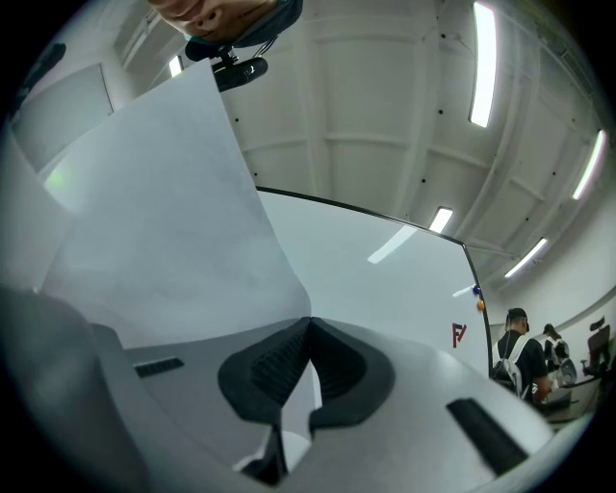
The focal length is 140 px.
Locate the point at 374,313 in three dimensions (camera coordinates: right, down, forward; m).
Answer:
(0.127, 0.131, 0.255)

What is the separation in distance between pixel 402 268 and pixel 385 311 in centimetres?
12.8

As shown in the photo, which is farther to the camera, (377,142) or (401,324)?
(377,142)

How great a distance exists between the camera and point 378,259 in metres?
0.33

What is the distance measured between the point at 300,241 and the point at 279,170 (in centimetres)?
286.4

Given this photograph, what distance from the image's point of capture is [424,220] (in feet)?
8.46

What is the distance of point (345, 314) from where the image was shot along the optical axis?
0.828 ft

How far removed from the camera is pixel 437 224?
1.56 metres

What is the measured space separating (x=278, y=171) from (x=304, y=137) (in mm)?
896

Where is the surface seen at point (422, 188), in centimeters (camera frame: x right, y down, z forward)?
(202.4, -104.4, 213.5)

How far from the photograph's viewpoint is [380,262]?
32.8 cm

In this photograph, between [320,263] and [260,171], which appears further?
[260,171]

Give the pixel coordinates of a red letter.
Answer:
[459, 336]

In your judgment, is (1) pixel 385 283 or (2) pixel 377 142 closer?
(1) pixel 385 283

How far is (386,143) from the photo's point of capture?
6.079 feet

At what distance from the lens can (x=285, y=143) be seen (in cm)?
225.4

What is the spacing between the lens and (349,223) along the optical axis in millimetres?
402

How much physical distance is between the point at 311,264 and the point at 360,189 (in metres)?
2.77
